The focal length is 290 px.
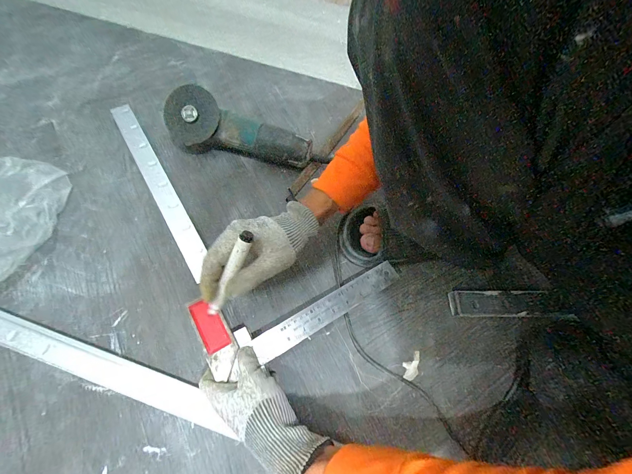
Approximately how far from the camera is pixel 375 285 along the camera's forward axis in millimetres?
452

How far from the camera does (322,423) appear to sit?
408 mm

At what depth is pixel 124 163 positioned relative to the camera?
55.2 cm

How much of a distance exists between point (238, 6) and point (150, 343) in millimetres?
915

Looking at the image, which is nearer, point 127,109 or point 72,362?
point 72,362

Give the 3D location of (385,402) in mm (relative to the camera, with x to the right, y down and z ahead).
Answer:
(104, 248, 428)

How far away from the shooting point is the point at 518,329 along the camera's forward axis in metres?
0.47

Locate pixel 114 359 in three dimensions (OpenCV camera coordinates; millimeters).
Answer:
(-286, 174, 406)

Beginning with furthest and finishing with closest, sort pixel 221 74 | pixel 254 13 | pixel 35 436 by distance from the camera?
1. pixel 254 13
2. pixel 221 74
3. pixel 35 436

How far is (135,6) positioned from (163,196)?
0.76 metres

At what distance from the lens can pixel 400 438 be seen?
16.13 inches

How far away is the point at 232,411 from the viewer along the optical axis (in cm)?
31.2

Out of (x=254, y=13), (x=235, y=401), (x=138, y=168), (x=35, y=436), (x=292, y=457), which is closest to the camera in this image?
(x=292, y=457)

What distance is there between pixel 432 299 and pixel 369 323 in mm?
121

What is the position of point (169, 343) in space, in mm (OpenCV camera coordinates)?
(-227, 165, 442)

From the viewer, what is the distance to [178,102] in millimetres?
500

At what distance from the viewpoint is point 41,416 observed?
39.4 cm

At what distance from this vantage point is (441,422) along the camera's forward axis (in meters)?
0.42

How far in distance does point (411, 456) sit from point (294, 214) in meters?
0.29

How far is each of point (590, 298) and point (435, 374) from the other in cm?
25.2

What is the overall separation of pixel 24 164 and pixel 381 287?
0.63 metres

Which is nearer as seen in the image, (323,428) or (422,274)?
(323,428)
